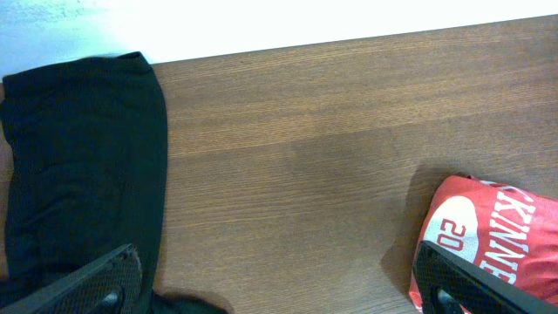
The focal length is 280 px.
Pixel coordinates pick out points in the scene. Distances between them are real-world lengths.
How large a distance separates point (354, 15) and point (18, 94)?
19.21 inches

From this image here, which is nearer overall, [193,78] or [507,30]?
[193,78]

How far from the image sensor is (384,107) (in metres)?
0.43

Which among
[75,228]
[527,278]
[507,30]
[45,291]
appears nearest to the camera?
[45,291]

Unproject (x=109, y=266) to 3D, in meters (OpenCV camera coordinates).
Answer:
(-0.047, 0.030, 0.078)

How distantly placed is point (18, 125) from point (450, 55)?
652mm

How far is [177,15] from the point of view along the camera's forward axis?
34.0 centimetres

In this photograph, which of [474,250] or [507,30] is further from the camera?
[507,30]

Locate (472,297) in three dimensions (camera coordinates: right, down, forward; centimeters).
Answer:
(4.7, 3.4, 6.8)

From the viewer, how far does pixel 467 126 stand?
428 millimetres

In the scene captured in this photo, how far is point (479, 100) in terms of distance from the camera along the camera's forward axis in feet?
1.43

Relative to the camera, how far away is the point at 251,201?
399 millimetres

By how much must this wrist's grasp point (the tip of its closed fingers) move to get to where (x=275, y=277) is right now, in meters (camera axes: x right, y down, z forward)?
(-0.004, 0.129, 0.286)

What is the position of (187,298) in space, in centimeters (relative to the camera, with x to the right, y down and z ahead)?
(-12.2, 18.7, 37.2)

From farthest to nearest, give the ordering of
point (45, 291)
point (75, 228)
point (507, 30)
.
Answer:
point (507, 30) > point (75, 228) > point (45, 291)

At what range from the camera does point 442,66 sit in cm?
44.4

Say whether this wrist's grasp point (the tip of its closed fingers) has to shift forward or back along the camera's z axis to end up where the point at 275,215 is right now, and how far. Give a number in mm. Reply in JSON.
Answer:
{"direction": "forward", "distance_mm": 302}

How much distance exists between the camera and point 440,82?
43.9 cm

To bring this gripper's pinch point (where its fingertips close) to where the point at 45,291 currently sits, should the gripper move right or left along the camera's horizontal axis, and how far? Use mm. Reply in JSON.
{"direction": "left", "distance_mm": 52}

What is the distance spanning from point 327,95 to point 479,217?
25.6 cm

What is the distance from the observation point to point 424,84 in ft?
1.44

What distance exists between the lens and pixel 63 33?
13.44 inches

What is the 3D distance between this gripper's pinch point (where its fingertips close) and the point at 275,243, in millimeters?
307

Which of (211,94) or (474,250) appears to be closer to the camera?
(474,250)

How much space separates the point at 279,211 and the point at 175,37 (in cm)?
27.7

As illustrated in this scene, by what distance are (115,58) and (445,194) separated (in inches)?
19.27

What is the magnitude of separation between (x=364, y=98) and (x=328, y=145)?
3.67 inches
